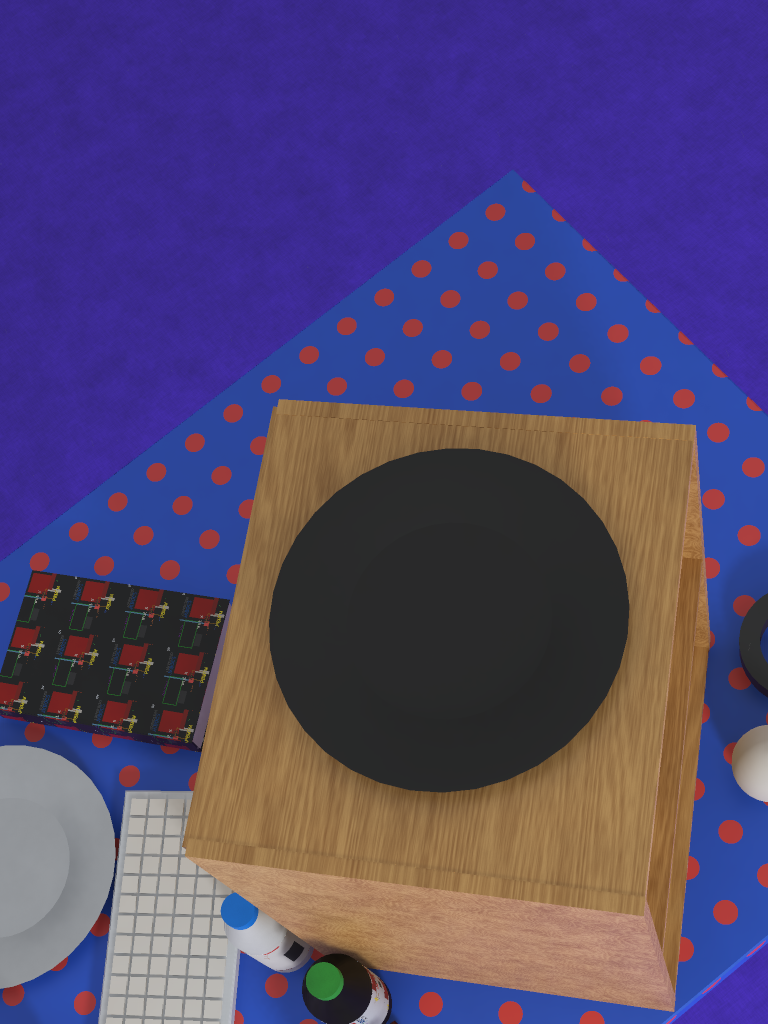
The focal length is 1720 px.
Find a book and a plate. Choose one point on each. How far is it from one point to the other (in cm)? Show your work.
Book: at (114, 660), depth: about 173.8 cm
Plate: at (449, 620), depth: about 120.9 cm
Offset in the image plane: about 32.8 cm
Depth offset = 173.8 - 120.9 = 52.9 cm
Straight-line distance = sqrt(offset in the image plane^2 + depth offset^2) = sqrt(32.8^2 + 52.9^2) = 62.2 cm
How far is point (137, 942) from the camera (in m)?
1.64
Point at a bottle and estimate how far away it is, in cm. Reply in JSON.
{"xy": [345, 992], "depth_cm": 146.5}
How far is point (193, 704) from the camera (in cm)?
170.2
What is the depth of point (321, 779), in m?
1.19
